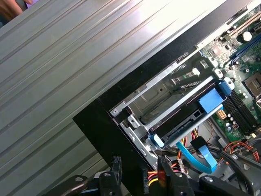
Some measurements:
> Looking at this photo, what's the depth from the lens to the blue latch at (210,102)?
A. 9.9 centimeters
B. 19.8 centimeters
B.
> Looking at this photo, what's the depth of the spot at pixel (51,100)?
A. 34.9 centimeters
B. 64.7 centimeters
A.
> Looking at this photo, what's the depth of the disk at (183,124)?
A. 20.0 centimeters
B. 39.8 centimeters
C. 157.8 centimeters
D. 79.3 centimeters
A.
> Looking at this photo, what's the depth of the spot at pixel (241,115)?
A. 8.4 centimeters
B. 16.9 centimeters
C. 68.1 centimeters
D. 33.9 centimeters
D.
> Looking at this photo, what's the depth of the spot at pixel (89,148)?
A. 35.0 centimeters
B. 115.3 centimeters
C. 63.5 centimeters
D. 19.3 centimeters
A.
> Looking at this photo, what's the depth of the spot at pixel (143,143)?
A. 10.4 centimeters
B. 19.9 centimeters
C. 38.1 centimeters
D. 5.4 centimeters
B.
